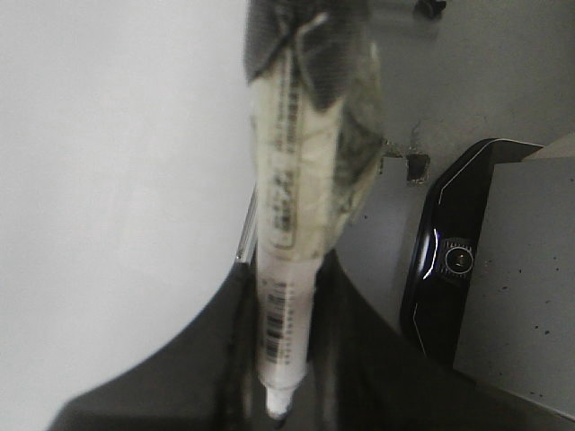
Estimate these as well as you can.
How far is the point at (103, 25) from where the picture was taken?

26.5 cm

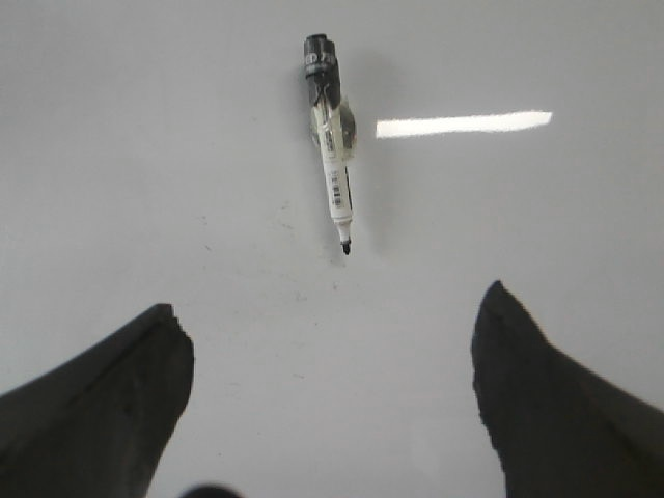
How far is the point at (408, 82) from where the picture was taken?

33.5 cm

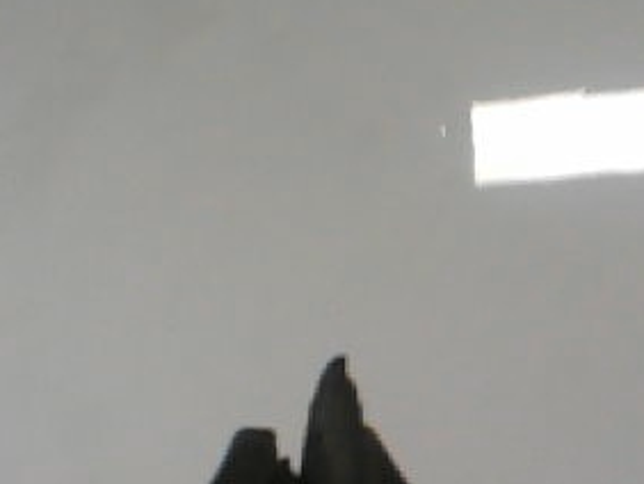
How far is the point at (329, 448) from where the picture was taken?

11.7 cm

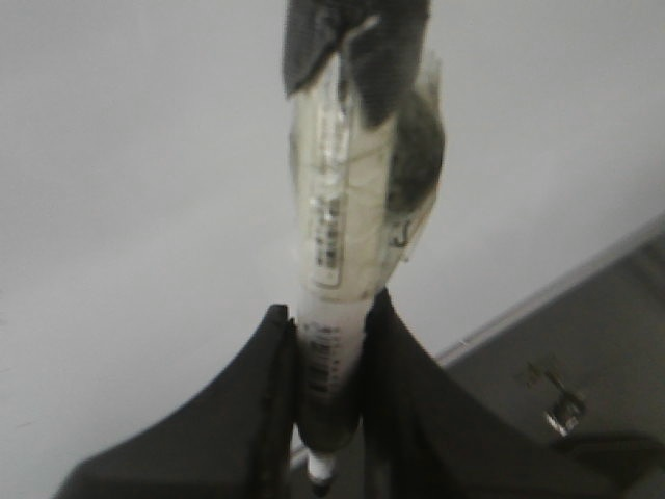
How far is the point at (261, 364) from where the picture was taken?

8.5 cm

